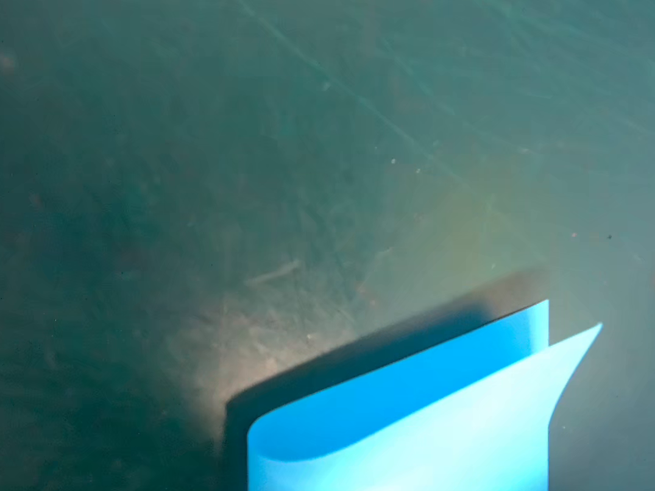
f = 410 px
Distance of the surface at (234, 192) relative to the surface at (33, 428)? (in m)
0.050 m
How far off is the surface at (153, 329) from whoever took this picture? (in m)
0.071 m
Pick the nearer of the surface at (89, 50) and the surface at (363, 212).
the surface at (89, 50)
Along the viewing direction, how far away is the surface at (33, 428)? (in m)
0.063 m
